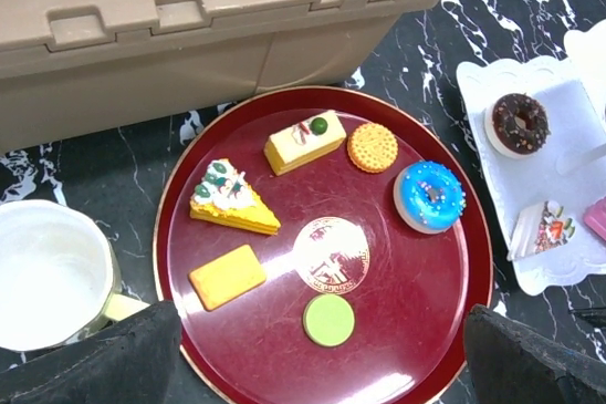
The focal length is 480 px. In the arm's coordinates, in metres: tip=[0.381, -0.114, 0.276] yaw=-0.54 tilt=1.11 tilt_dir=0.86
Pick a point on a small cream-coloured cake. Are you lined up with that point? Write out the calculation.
Small cream-coloured cake: pixel (307, 140)
Going straight down, the gripper lands at: (224, 336)
Gap right in the image ≈ 0.058 m
Gap up in the image ≈ 0.163 m
Image right, in the arm's axes = (cos(yaw), sin(yaw)) = (cos(-0.54), sin(-0.54)) = (0.858, -0.514)
Image up, in the arm's axes = (-sin(yaw), cos(yaw)) = (0.514, 0.858)
Move = gap right × image right + gap up × image up = 0.058 × (0.858, -0.514) + 0.163 × (0.514, 0.858) = (0.134, 0.110) m
Target = tip + move = (0.381, -0.114) + (0.134, 0.110) = (0.515, -0.004) m
Distance to move = √(0.134² + 0.110²) = 0.173 m
Lined up (within 0.02 m)? 0.173 ≥ 0.02, so no
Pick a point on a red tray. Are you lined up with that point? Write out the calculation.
Red tray: pixel (409, 276)
Going straight down, the gripper lands at: (224, 336)
Gap right in the image ≈ 0.167 m
Gap up in the image ≈ 0.057 m
Image right, in the arm's axes = (cos(yaw), sin(yaw)) = (cos(-0.54), sin(-0.54)) = (0.858, -0.514)
Image up, in the arm's axes = (-sin(yaw), cos(yaw)) = (0.514, 0.858)
Move = gap right × image right + gap up × image up = 0.167 × (0.858, -0.514) + 0.057 × (0.514, 0.858) = (0.173, -0.037) m
Target = tip + move = (0.381, -0.114) + (0.173, -0.037) = (0.554, -0.151) m
Distance to move = √(0.173² + (-0.037)²) = 0.177 m
Lined up (within 0.02 m)? 0.177 ≥ 0.02, so no
